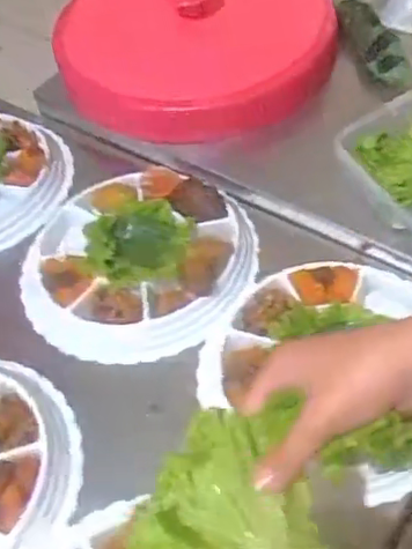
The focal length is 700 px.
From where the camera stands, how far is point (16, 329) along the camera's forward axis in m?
0.70

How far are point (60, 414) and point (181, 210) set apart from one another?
22.3cm

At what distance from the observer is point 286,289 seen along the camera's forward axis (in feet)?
2.13

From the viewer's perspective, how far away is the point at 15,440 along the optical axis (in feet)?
1.96

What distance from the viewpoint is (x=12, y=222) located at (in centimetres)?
75.6

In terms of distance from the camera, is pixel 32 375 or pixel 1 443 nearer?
pixel 1 443

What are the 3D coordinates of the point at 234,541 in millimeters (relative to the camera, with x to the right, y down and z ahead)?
(16, 141, 384)

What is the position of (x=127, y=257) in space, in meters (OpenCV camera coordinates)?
(-0.074, -0.018, 0.692)

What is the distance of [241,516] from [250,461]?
28 millimetres

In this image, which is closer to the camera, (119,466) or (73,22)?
(119,466)

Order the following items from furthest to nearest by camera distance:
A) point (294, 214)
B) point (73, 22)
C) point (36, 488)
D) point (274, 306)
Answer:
point (73, 22) → point (294, 214) → point (274, 306) → point (36, 488)

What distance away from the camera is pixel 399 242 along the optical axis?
661mm

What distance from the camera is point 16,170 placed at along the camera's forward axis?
792 mm

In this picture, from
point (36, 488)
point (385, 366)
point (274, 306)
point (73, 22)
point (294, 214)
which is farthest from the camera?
point (73, 22)

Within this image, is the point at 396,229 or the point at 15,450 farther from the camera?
the point at 396,229

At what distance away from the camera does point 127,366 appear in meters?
0.65

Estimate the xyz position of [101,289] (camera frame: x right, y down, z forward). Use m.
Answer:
(-0.096, 0.013, 0.668)

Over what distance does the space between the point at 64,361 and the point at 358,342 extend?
35.1 centimetres

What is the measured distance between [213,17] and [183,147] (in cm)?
17.6

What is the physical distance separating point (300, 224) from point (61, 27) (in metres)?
0.36

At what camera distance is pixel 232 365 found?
1.916 feet

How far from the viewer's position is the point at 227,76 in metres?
0.76

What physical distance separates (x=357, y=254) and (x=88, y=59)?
0.37m
